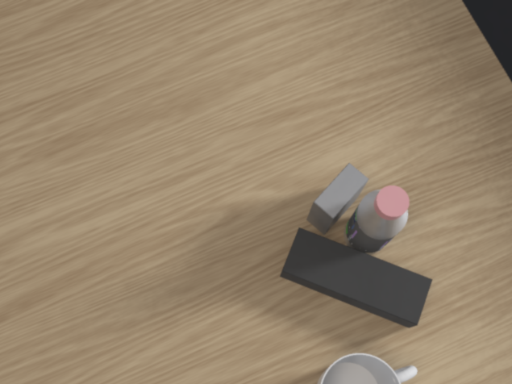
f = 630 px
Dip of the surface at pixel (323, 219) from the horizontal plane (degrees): 90
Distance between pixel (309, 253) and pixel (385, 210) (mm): 117
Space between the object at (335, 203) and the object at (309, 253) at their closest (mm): 11
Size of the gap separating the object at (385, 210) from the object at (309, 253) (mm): 5
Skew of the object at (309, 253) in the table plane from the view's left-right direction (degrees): 22
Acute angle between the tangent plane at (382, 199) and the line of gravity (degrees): 90
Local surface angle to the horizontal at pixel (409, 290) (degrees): 0
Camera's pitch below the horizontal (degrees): 73
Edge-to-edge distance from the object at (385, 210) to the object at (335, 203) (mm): 9
